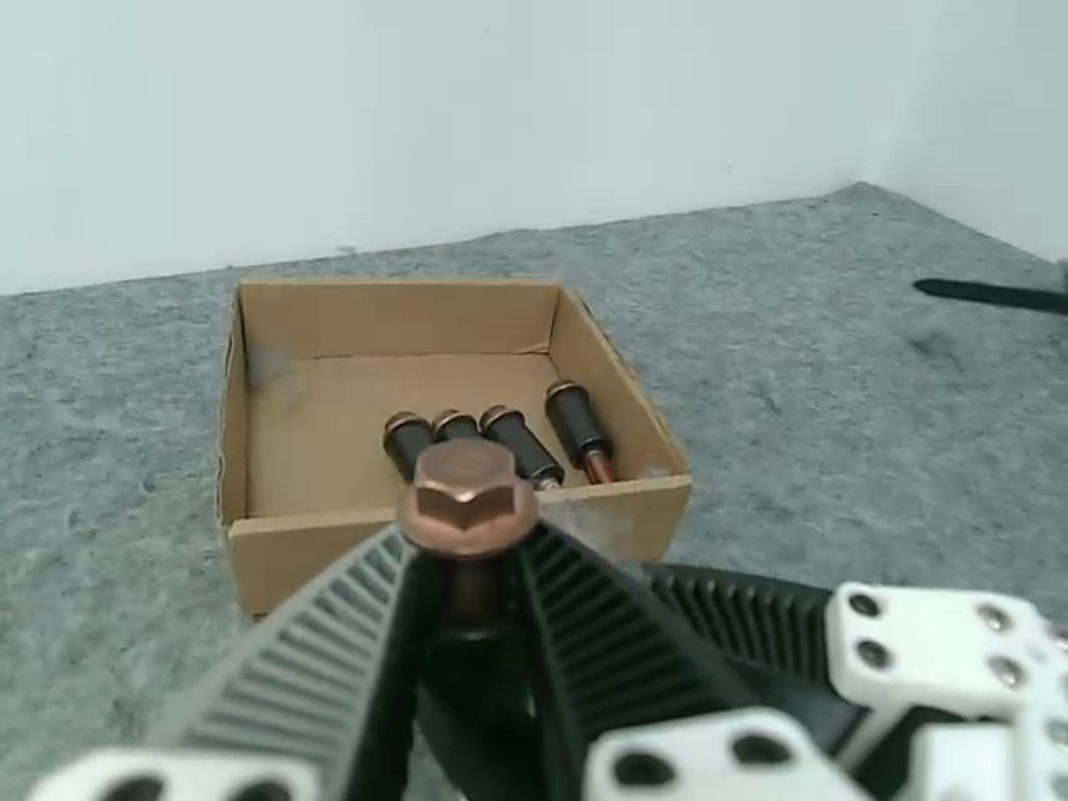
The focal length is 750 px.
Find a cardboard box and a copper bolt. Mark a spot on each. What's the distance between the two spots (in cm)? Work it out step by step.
Cardboard box: at (327, 357), depth ≈ 35.0 cm
Copper bolt: at (469, 508), depth ≈ 10.5 cm
Gap across the image ≈ 9.3 cm
Depth gap = 35.0 - 10.5 = 24.5 cm
Straight-line distance = sqrt(gap across the image^2 + depth gap^2) = sqrt(9.3^2 + 24.5^2) = 26.2 cm
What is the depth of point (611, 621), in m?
0.09
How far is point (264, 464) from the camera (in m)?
0.29
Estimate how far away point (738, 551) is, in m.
0.29
